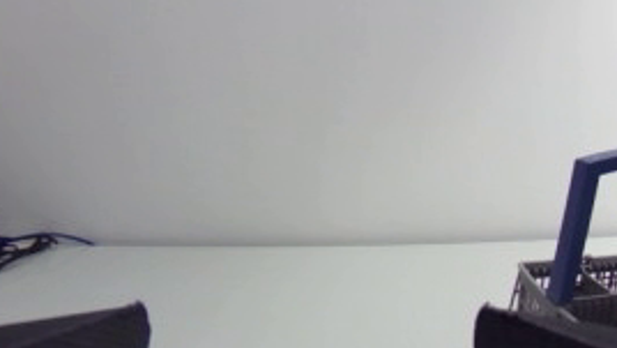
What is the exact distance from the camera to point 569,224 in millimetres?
277

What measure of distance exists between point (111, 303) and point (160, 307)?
63 mm

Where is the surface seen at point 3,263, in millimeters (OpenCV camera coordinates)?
(-457, 131, 678)

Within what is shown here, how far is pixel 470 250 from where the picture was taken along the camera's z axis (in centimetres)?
76.1

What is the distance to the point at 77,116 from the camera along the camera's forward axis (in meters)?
0.777

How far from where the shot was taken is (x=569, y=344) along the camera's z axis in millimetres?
70

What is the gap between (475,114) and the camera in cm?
78.2

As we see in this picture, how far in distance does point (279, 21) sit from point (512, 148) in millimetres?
414

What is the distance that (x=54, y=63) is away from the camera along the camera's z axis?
2.492 ft

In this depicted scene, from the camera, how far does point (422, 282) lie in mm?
645

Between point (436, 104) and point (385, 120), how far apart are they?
83 millimetres

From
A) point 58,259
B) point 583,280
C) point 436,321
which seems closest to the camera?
point 583,280

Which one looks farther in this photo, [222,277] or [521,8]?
[521,8]

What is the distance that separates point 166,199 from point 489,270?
0.496 meters

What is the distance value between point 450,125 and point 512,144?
11.0 centimetres

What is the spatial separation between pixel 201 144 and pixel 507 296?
0.491 m

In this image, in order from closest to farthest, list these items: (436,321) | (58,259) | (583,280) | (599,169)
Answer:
(599,169), (583,280), (436,321), (58,259)

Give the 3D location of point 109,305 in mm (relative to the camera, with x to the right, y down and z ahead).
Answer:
(-232, 151, 562)

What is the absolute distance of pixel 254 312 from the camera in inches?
22.19

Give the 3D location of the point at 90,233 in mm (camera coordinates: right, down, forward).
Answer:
(-362, 98, 813)

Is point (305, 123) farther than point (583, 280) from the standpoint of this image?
Yes

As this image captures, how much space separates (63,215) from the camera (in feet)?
2.645
